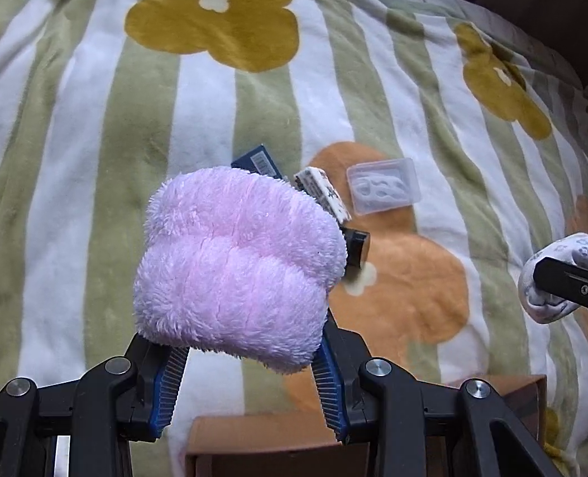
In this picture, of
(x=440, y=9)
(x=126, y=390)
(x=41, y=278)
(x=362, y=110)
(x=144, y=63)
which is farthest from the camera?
(x=440, y=9)

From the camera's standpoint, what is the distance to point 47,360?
0.228 meters

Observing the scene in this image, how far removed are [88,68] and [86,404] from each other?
0.366 metres

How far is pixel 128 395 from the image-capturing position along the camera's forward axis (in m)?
0.069

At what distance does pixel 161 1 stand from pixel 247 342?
1.606 feet

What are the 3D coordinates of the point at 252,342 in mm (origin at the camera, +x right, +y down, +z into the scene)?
(-9, 23, 74)

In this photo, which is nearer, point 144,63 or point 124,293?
point 124,293

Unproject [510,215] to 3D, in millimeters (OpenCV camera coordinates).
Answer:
(306, -27, 414)

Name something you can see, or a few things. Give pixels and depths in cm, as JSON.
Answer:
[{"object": "fluffy pink rolled cloth", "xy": [238, 265], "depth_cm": 7.8}]

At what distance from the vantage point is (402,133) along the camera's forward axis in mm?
422

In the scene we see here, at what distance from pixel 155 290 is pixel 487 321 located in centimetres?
38.1

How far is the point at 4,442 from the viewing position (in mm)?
42

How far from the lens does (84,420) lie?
5.4 cm

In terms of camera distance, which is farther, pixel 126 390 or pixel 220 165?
pixel 220 165

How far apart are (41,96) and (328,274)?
35.8 cm

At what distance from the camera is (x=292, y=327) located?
7.8 centimetres

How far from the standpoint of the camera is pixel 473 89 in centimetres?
49.8

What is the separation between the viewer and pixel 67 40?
30.6 centimetres
